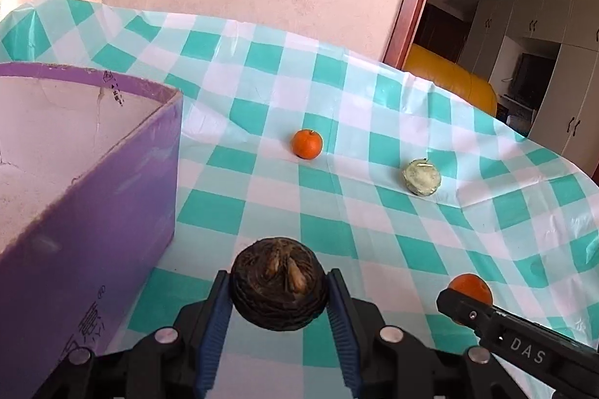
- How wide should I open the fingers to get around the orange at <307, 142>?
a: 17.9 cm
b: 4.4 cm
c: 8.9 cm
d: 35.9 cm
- b
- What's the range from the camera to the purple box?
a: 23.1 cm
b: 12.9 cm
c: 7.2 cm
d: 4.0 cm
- a
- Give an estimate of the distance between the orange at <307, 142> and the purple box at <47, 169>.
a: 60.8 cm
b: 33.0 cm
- b
